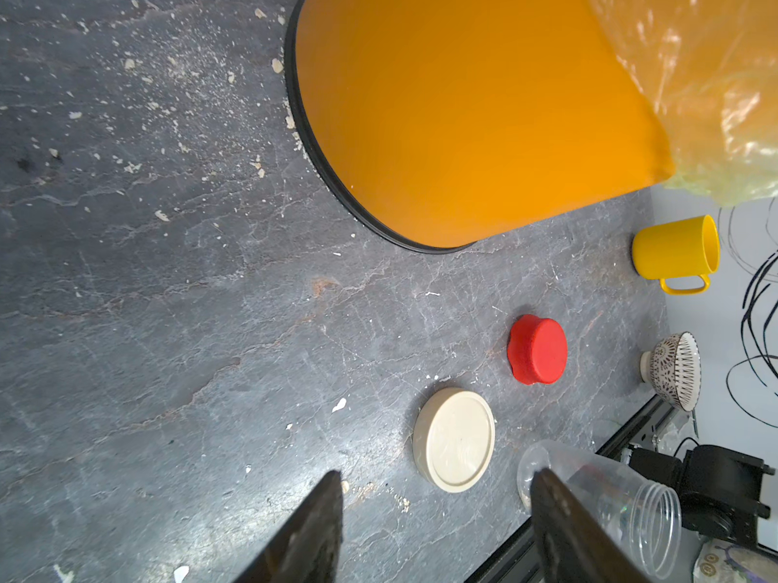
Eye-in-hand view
depth from camera for the beige lid
Measure in millimeters. Digits only.
279
Distance between end-effector fingertips and the red cap in millimeters? Digits only.
261
Is the target, the beige lid, left or right of where the fingers are?
right
